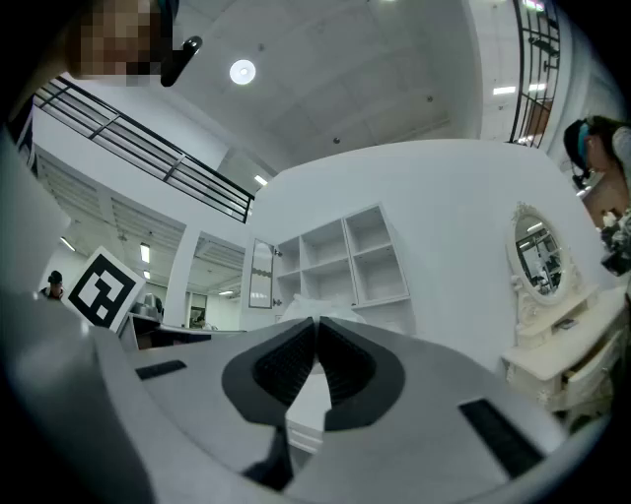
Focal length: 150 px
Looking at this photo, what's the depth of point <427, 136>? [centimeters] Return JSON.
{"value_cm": 263}
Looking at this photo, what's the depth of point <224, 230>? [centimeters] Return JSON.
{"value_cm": 231}
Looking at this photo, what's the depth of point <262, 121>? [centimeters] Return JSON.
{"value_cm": 298}
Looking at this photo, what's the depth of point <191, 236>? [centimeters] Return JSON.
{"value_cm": 179}
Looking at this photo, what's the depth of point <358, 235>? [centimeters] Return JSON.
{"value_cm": 126}
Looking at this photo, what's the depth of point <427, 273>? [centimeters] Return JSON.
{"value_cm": 87}
